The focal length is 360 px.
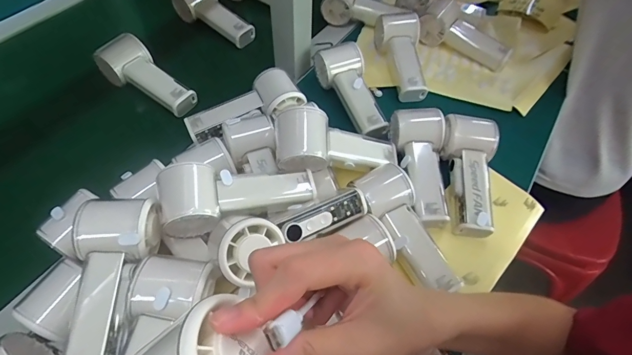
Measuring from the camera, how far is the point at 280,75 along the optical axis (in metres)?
0.484

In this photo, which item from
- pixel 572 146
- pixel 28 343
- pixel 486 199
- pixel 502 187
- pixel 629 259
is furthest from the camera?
pixel 629 259

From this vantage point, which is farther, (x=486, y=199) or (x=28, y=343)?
(x=486, y=199)

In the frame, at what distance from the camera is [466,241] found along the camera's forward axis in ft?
1.341

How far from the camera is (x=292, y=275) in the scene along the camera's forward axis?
0.521 ft

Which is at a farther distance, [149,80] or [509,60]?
[509,60]

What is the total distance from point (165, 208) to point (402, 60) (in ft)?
1.273

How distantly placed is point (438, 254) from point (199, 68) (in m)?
0.541

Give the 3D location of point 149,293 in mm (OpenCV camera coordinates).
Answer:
(-131, 92, 284)

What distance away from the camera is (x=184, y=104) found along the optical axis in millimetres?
494

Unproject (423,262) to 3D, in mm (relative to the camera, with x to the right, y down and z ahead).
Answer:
(109, 86, 363)

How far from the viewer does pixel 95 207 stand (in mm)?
320

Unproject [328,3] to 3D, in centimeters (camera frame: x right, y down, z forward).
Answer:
(2.1, -29.2, 60.4)

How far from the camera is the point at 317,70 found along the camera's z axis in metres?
0.533

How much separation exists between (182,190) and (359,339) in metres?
0.223

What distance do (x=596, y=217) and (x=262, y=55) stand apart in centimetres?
74.5

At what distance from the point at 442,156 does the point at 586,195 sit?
0.360m

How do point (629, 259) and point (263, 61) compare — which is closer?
point (263, 61)

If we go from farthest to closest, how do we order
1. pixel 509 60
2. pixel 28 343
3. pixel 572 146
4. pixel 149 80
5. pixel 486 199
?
1. pixel 572 146
2. pixel 509 60
3. pixel 149 80
4. pixel 486 199
5. pixel 28 343

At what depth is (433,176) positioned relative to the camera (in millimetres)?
422

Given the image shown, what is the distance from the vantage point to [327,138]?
391 mm

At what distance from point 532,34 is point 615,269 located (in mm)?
840

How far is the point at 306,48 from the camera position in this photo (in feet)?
1.710
